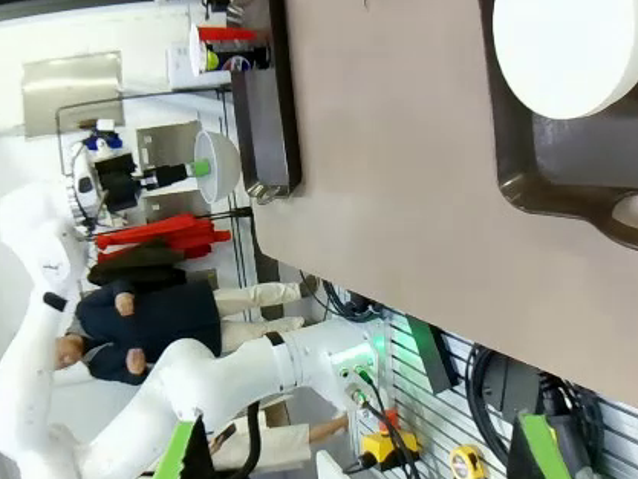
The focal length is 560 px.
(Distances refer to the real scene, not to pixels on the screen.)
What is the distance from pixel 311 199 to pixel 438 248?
0.330 metres

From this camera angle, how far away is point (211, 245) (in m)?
3.939

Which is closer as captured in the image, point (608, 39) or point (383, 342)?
point (608, 39)

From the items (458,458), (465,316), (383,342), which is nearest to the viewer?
(465,316)

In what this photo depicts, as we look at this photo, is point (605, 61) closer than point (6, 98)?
Yes

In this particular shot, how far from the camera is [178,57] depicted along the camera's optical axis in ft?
11.769

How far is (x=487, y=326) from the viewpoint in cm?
47.7

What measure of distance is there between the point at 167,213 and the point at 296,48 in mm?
3267

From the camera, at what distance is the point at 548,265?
395mm

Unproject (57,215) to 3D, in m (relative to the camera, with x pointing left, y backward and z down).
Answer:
(0.403, -0.793, -0.042)

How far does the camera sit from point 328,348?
0.994 metres

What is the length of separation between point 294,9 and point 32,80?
3285mm

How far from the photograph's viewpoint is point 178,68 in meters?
3.596

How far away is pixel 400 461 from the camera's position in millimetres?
906

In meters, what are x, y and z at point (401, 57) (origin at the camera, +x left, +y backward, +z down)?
(-0.082, -0.540, -0.186)

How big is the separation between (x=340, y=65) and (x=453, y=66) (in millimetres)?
233

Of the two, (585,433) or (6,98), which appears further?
(6,98)

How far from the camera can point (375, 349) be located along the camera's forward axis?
3.257 ft

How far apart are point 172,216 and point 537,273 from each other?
12.143 feet

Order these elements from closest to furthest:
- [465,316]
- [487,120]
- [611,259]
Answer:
1. [611,259]
2. [487,120]
3. [465,316]

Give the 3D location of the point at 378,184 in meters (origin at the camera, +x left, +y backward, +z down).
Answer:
(-0.067, -0.626, -0.063)

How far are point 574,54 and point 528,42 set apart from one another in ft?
0.123

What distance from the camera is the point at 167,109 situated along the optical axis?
3680 millimetres
